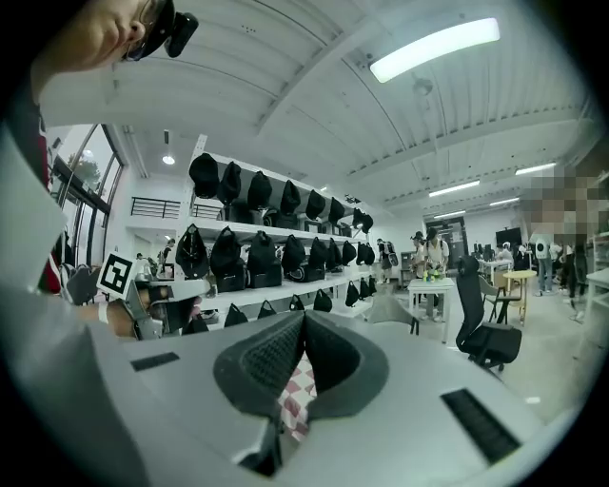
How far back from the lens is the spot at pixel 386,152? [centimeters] 195.1
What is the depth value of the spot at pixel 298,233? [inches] 41.2
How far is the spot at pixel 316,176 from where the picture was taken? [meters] 2.733
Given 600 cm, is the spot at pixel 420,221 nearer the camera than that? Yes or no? yes
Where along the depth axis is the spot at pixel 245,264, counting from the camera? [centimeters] 97.4
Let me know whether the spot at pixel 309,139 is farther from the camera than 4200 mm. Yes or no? no
